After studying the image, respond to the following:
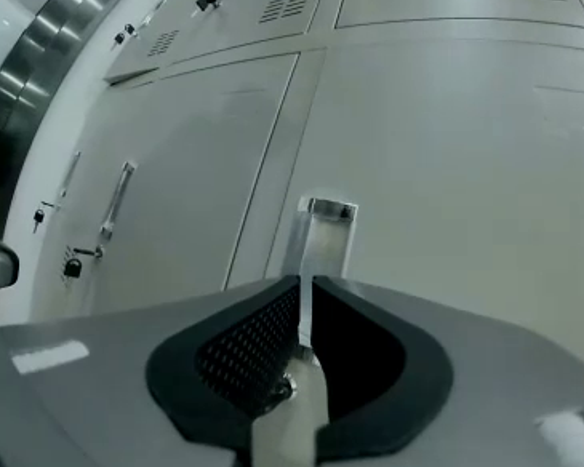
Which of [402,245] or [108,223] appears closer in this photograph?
[402,245]

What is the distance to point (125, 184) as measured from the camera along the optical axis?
0.951ft

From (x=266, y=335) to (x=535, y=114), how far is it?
19.4 cm

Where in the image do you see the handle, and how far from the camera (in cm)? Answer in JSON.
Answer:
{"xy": [325, 227], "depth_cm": 16.0}

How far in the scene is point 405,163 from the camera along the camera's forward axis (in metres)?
0.138

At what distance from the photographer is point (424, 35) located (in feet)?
0.441

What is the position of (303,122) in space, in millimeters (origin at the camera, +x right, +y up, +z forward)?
(8, 89, 179)

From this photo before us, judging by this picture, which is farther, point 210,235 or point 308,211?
point 210,235

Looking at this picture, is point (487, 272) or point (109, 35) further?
point (109, 35)

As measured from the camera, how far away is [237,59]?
0.236 metres

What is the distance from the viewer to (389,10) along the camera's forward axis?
15.2 centimetres

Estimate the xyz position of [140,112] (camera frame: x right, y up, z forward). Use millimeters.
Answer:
(-248, 175, 318)

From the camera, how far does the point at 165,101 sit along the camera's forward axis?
290 mm

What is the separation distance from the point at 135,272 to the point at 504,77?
0.381 m

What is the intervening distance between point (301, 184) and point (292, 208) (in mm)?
19

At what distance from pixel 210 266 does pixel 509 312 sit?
206mm

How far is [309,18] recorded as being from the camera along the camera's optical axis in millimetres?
196

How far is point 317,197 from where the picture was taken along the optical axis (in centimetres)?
16.5
